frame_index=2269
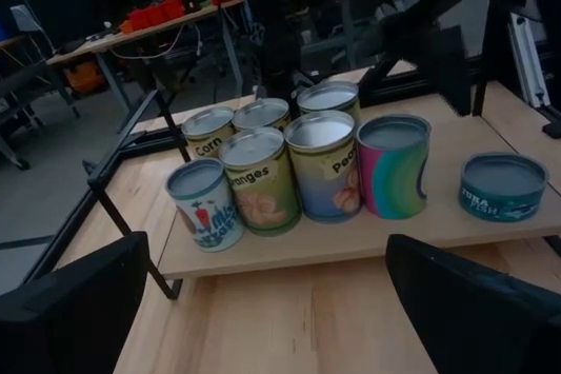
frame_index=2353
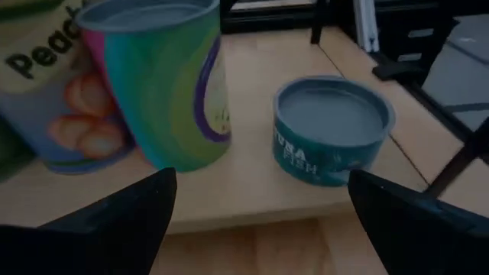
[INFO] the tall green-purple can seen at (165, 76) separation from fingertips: 7 cm.
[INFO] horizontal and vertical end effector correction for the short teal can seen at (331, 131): Right 4 cm / up 1 cm.
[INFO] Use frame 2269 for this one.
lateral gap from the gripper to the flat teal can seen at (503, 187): Right 22 cm.
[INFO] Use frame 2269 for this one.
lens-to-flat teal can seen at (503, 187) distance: 30 cm.
